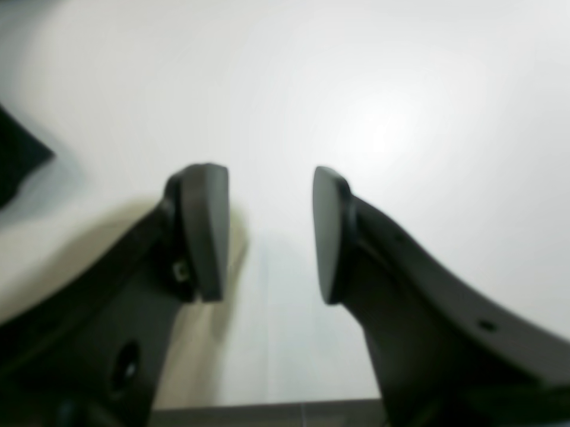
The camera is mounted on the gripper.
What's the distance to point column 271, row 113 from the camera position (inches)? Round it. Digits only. 6
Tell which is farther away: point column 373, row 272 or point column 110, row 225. point column 110, row 225
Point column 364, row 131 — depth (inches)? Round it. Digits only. 6
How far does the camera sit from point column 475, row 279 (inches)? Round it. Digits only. 7
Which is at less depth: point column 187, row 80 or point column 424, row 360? point column 424, row 360
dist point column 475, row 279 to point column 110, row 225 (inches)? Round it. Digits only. 7
